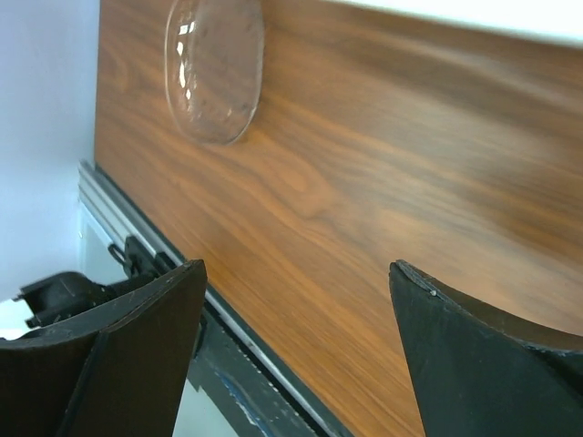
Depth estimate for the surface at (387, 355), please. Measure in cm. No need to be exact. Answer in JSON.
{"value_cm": 27}
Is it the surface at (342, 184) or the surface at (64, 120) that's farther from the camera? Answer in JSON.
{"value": "surface at (64, 120)"}
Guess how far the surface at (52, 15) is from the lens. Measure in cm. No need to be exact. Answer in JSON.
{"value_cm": 47}
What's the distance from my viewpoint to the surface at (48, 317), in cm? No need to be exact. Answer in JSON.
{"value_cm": 36}
